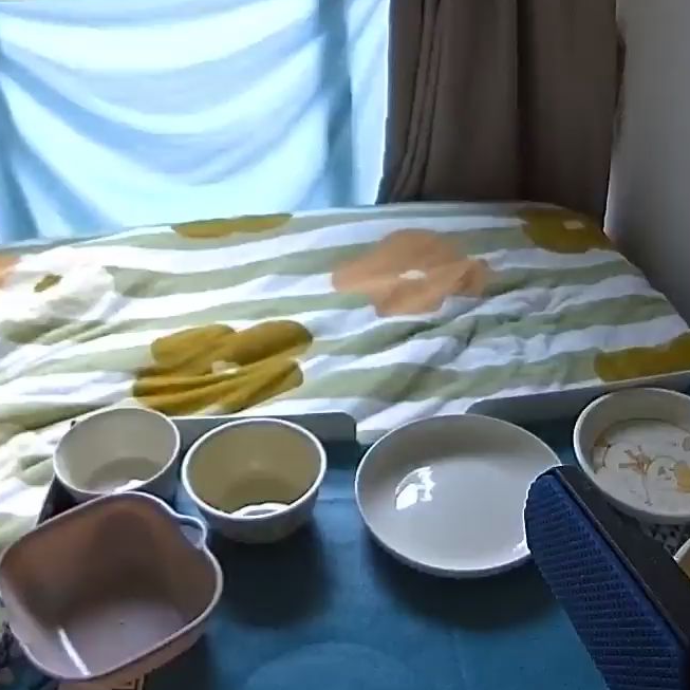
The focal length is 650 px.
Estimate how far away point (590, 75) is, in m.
1.312
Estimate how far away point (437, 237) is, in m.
1.268
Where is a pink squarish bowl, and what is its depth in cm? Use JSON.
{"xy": [107, 585], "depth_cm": 45.8}
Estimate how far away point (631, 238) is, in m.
1.338
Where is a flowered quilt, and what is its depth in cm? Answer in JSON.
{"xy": [149, 321], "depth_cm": 113.7}
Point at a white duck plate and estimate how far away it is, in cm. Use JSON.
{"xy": [659, 466], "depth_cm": 48.9}
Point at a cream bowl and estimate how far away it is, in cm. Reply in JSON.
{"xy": [256, 479], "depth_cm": 53.0}
